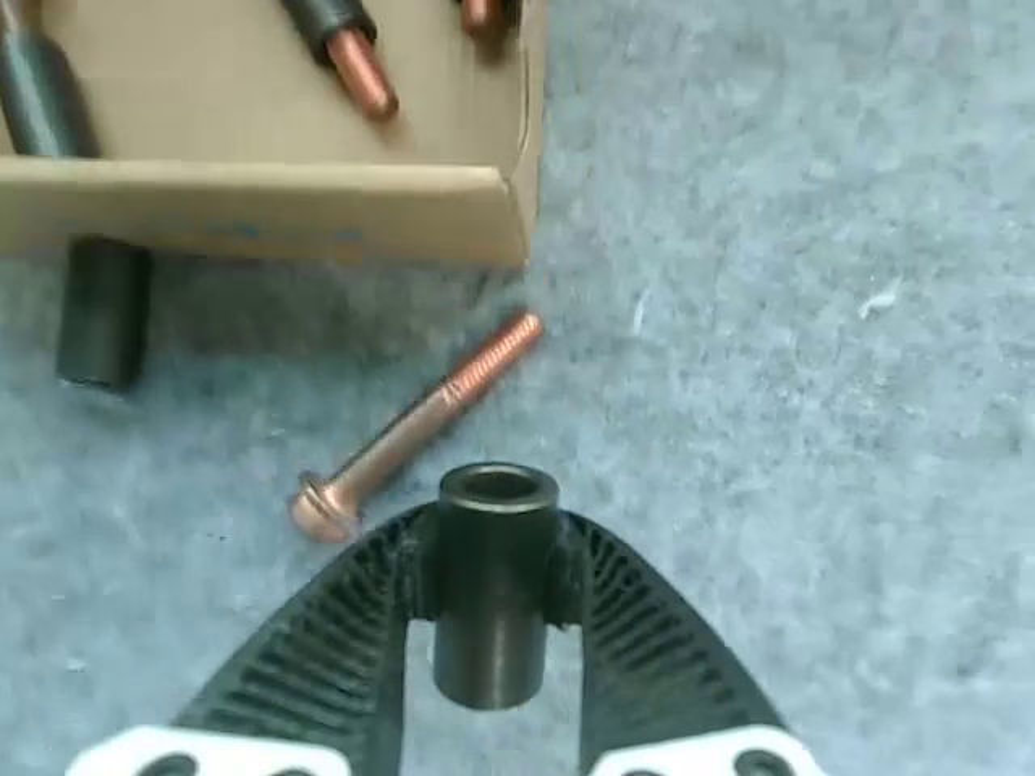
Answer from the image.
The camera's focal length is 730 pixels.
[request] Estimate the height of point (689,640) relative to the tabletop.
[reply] 8.7 cm
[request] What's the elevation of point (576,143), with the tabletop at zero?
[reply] 0.0 cm
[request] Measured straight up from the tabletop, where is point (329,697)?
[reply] 9.9 cm
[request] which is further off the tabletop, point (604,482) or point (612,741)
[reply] Point (612,741)
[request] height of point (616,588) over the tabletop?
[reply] 7.5 cm
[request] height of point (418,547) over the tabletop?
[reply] 6.8 cm
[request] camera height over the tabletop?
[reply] 18.3 cm
